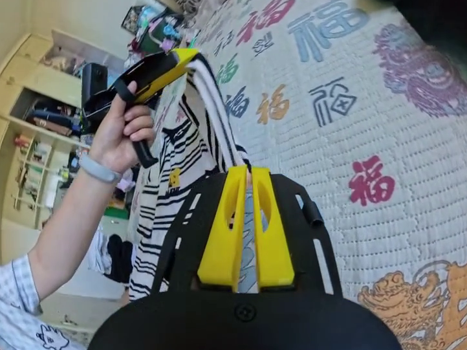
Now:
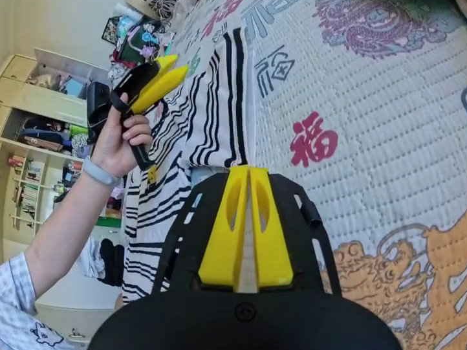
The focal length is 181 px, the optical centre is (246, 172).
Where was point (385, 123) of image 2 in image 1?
[433, 178]
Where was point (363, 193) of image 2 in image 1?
[409, 234]
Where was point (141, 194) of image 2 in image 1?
[160, 195]
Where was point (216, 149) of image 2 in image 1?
hidden
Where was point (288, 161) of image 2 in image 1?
[346, 197]
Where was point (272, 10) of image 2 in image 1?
[327, 33]
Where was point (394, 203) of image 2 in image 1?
[430, 244]
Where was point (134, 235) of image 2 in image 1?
[149, 235]
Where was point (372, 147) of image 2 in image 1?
[421, 197]
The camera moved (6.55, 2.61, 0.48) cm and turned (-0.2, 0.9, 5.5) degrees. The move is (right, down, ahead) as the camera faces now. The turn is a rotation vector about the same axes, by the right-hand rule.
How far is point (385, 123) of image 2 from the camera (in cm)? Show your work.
Same point in image 1: (433, 178)
Lens distortion: too large to triangulate
Depth by eye: about 11.3 cm
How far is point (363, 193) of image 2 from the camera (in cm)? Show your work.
Same point in image 1: (409, 234)
Lens distortion: too large to triangulate
Depth by eye: about 11.8 cm
